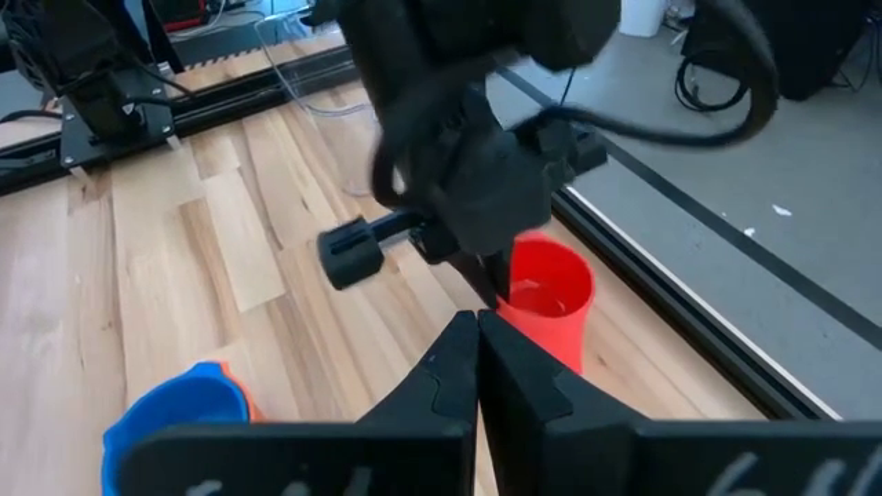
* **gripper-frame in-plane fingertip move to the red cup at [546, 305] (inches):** 3 to the right; 4 down
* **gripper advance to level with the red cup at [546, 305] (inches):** 8
